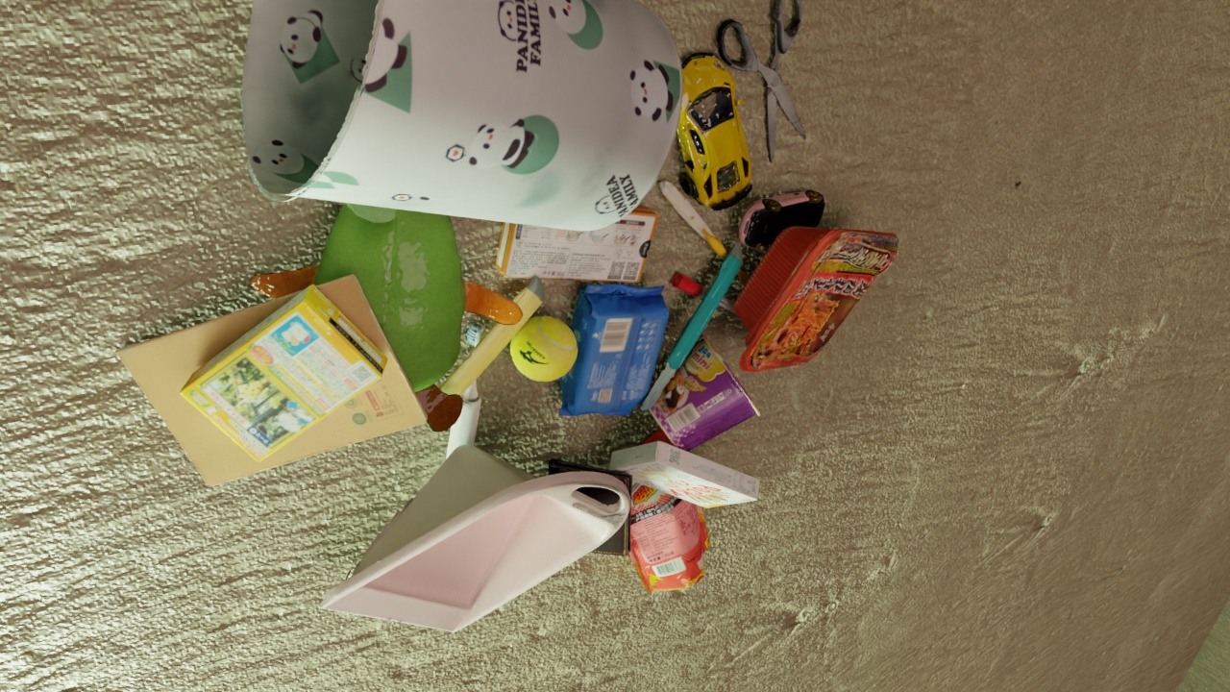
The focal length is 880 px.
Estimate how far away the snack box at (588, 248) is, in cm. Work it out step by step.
Edge pixels: (499, 239), (650, 246)
Physical size ≈ 14.6 cm
Apparent size = √((650 - 499)² + (246 - 239)²) = 151 px
Depth = focal length · physical size / apparent size = 880 · 14.6 / 151 = 85.1 cm
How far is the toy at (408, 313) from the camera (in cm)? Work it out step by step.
Edge pixels: (256, 275), (450, 426)
Physical size ≈ 21.1 cm
Apparent size = √((450 - 256)² + (426 - 275)²) = 246 px
Depth = focal length · physical size / apparent size = 880 · 21.1 / 246 = 75.5 cm
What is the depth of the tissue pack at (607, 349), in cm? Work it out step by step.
Edge pixels: (626, 284), (601, 414)
Physical size ≈ 13.8 cm
Apparent size = √((626 - 601)² + (414 - 284)²) = 132 px
Depth = focal length · physical size / apparent size = 880 · 13.8 / 132 = 92.0 cm
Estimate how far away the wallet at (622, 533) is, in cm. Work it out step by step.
Edge pixels: (594, 466), (595, 552)
Physical size ≈ 9.8 cm
Apparent size = √((595 - 594)² + (552 - 466)²) = 86 px
Depth = focal length · physical size / apparent size = 880 · 9.8 / 86 = 100.3 cm
